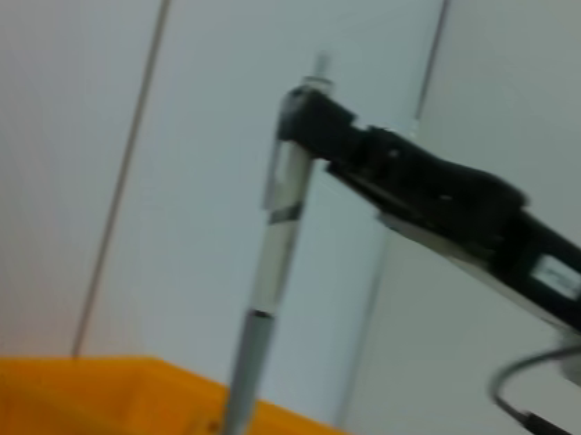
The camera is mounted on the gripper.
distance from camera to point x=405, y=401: 33 inches
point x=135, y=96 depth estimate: 21 inches
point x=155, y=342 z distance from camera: 24 inches
